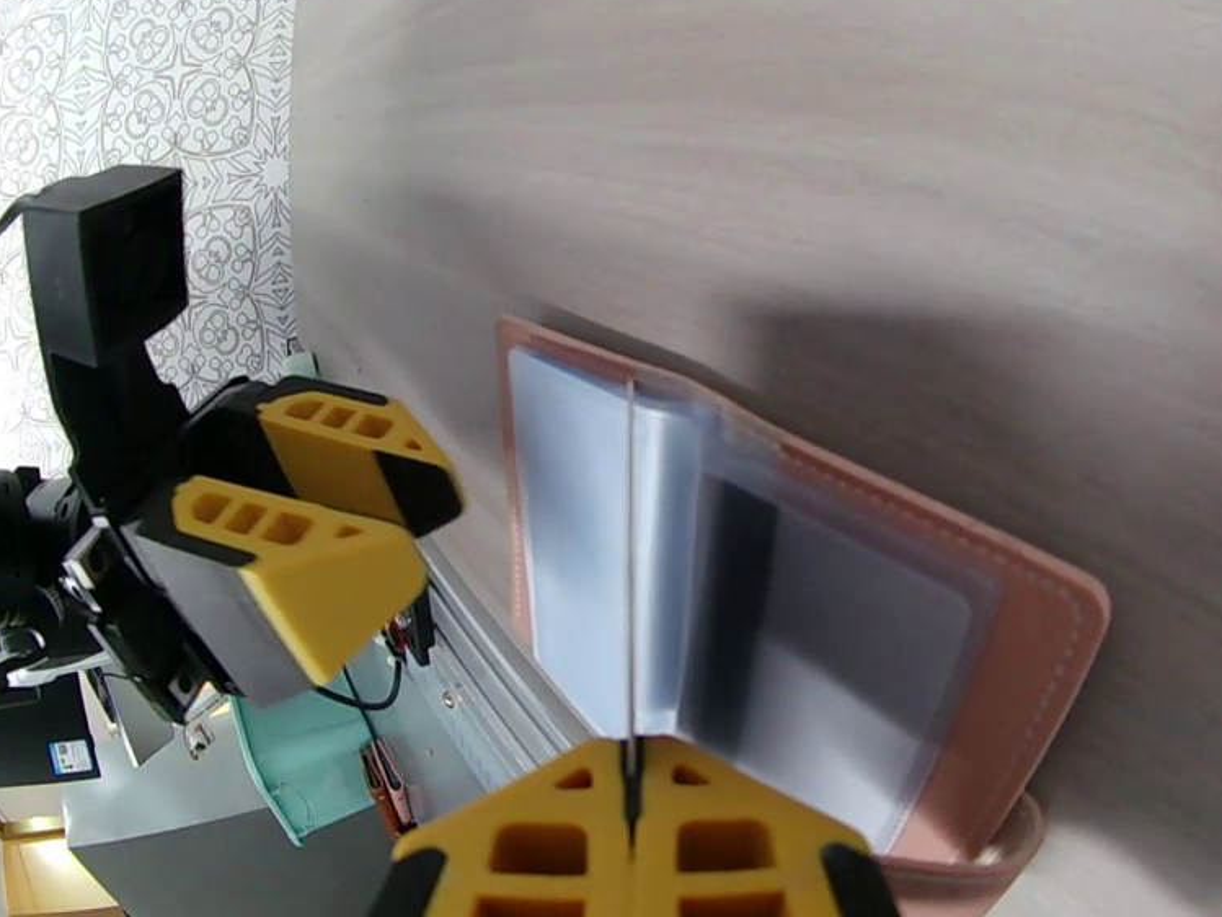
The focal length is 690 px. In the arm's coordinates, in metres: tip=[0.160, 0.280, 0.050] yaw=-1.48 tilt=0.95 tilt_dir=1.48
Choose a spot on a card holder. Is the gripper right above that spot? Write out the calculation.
Card holder: pixel (730, 588)
Going straight down, the gripper lands at: (813, 683)
Error right in the image: about -0.021 m
Error up in the image: about 0.009 m
Image right, in the arm's axes = (cos(yaw), sin(yaw)) = (cos(-1.48), sin(-1.48)) = (0.091, -0.996)
Image up, in the arm's axes = (-sin(yaw), cos(yaw)) = (0.996, 0.091)
Move = error right * image right + error up * image up = -0.021 * (0.091, -0.996) + 0.009 * (0.996, 0.091) = (0.007, 0.022) m
Target = tip + move = (0.160, 0.280) + (0.007, 0.022) = (0.167, 0.302) m
Length of the move = sqrt(0.007^2 + 0.022^2) = 0.023 m
Lined up (within 0.02 m)? 0.023 >= 0.02, so no
